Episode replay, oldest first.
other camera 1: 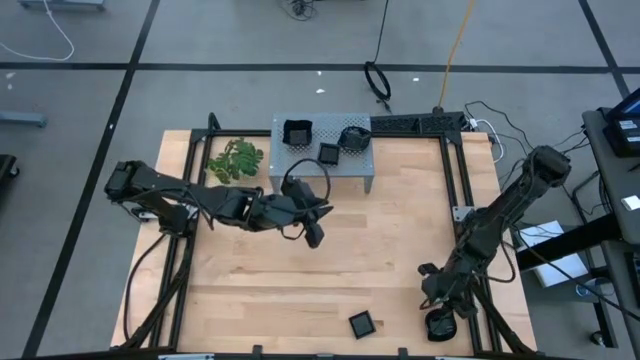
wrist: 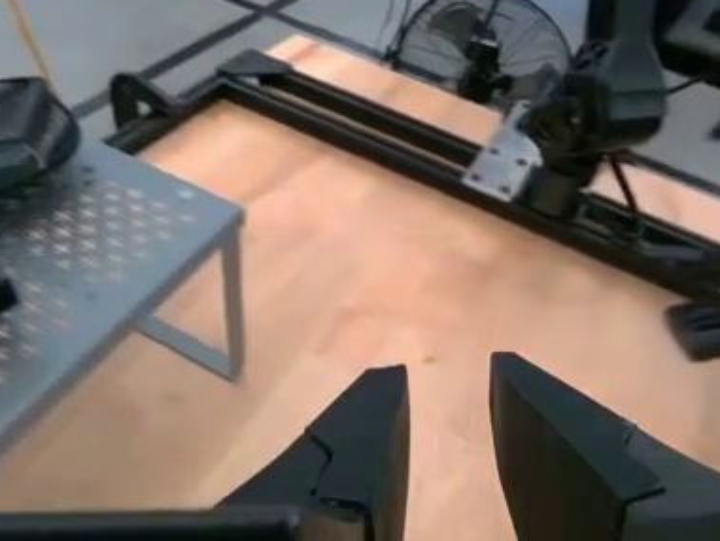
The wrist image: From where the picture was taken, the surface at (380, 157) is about 61.4 cm away.
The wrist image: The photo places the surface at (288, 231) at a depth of 53.6 cm.
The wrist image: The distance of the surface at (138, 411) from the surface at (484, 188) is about 35.8 cm.
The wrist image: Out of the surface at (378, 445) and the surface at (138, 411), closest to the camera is the surface at (378, 445).
